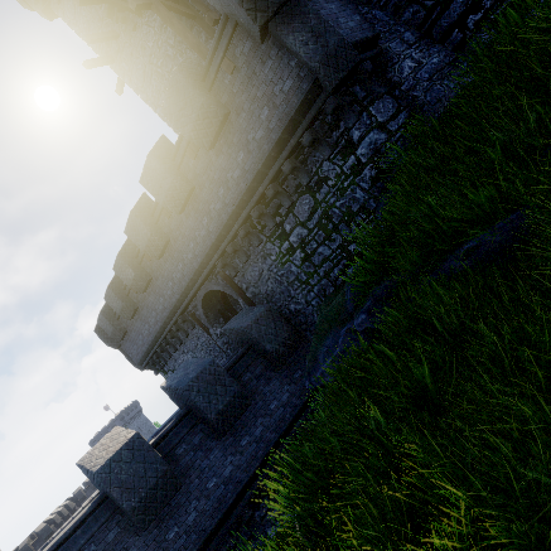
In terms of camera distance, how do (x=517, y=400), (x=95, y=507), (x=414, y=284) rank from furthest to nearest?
1. (x=95, y=507)
2. (x=414, y=284)
3. (x=517, y=400)

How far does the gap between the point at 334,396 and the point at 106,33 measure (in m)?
19.2

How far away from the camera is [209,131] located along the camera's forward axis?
36.8 feet

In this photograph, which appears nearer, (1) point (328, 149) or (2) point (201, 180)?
(1) point (328, 149)

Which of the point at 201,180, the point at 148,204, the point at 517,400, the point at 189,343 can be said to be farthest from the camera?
the point at 189,343

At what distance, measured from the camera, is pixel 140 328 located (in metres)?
20.8

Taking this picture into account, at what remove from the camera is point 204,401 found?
11.0 meters

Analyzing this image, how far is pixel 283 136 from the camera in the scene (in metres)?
10.5

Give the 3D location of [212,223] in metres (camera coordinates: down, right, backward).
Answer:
(-1.73, -2.20, -13.54)

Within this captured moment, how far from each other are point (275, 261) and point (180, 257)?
4217 millimetres

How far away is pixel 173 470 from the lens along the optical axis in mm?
9807

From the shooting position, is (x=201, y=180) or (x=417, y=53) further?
(x=201, y=180)

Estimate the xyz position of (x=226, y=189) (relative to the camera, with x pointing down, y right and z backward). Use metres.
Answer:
(-2.63, -1.58, -12.42)

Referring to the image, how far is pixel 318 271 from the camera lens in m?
12.7

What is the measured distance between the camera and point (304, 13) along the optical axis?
8993 millimetres

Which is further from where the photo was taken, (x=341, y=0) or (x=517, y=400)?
(x=341, y=0)

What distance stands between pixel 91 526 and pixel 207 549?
116 inches

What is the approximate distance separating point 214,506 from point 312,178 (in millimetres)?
9031

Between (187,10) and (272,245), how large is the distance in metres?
9.97

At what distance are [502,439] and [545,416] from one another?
18.4 inches

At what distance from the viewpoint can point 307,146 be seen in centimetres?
1042

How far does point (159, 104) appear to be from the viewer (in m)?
19.0

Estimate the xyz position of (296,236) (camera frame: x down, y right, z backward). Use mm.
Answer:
(-1172, 581, -12487)
